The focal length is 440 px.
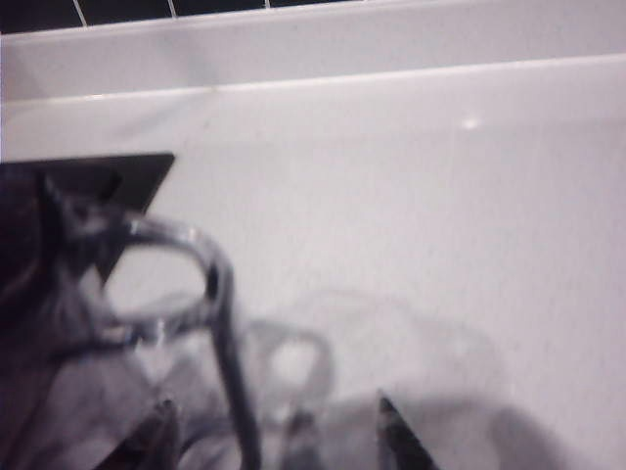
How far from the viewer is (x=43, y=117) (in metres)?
0.377

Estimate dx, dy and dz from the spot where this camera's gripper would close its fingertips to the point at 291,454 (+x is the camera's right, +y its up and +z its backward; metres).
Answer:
(0.000, -0.035, -0.051)

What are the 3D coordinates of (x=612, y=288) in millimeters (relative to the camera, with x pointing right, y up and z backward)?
(121, -23, -184)

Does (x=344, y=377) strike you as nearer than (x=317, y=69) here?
Yes

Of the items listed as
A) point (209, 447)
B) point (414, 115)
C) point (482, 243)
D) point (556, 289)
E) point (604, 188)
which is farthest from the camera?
point (414, 115)

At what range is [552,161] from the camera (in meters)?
0.258

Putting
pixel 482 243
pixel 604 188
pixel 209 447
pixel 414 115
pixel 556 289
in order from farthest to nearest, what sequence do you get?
pixel 414 115 > pixel 604 188 > pixel 482 243 > pixel 556 289 > pixel 209 447

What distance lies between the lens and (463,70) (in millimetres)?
365

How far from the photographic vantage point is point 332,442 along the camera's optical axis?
148mm

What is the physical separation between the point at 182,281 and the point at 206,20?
0.242m

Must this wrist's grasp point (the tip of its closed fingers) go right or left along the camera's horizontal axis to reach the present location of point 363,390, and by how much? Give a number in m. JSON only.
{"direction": "right", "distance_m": 0.025}

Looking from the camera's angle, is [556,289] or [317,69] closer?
[556,289]

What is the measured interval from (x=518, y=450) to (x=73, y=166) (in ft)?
0.964

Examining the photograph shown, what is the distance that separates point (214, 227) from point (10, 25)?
29.7 cm

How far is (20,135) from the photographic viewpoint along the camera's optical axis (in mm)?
357

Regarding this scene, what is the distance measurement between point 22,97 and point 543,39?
1.460 feet

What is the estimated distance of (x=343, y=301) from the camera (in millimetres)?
194

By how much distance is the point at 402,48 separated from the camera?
0.357 meters

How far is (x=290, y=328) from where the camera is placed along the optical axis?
0.186 metres

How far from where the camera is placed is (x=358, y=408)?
0.156 meters

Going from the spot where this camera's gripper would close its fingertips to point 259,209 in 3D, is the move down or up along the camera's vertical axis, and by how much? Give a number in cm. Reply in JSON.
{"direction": "up", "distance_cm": 5.1}

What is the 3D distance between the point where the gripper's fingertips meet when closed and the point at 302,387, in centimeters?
7.1

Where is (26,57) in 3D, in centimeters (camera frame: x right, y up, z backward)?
(-24.7, 14.9, -37.6)

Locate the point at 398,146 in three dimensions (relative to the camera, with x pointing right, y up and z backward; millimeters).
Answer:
(52, 57, -289)

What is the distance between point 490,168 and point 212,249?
0.163m

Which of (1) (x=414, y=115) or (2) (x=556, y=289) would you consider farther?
(1) (x=414, y=115)

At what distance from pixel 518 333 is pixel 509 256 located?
44 millimetres
